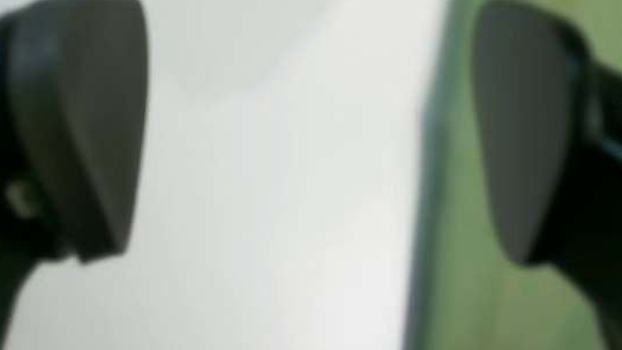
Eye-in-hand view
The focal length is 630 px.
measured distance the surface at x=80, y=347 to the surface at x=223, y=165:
89 millimetres
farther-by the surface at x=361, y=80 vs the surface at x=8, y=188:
223 millimetres
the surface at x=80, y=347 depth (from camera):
253 millimetres
